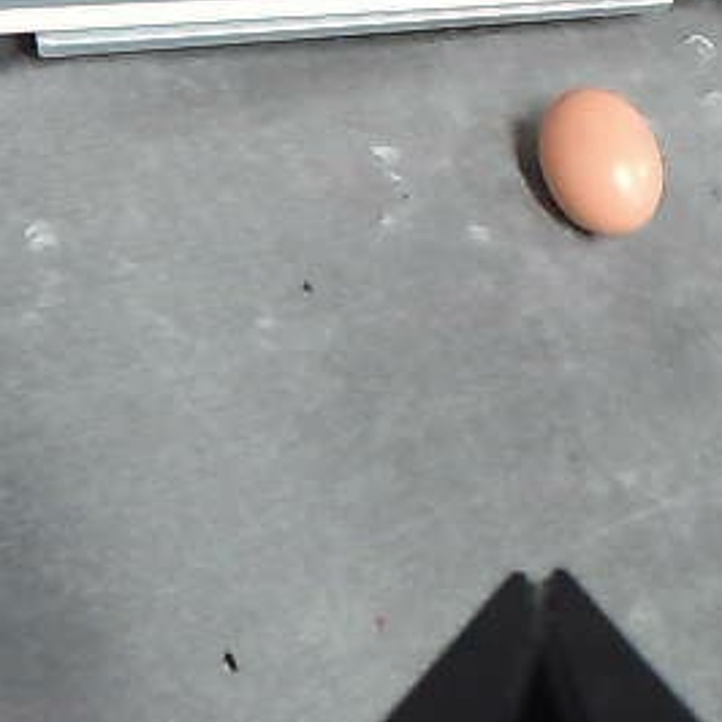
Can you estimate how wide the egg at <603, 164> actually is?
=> About 4.4 cm, judging by the image.
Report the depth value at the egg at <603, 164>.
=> About 44.6 cm.
